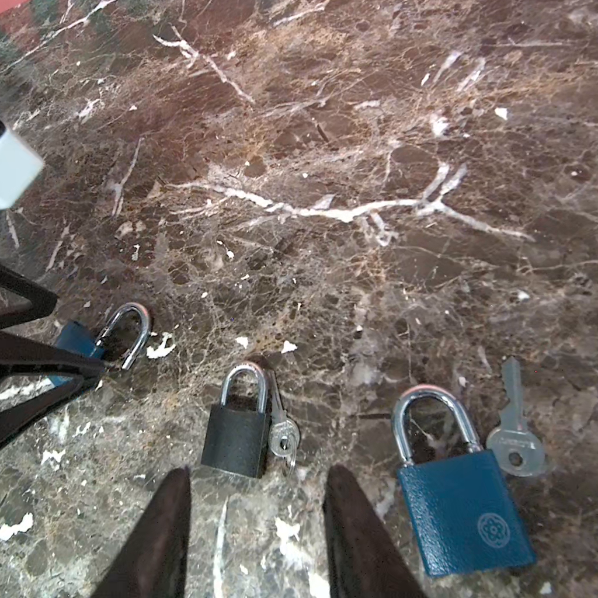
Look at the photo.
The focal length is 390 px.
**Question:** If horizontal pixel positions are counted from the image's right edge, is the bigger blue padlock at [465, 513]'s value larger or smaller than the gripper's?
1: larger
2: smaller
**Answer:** 2: smaller

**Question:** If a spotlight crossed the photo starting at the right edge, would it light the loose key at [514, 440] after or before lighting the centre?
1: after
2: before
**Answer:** 2: before

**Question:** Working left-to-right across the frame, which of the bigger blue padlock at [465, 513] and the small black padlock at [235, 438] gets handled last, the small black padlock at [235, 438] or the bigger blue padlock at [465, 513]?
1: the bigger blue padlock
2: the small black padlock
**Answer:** 1: the bigger blue padlock

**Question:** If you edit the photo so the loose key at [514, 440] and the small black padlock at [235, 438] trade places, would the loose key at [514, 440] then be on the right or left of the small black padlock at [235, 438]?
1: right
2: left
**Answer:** 2: left

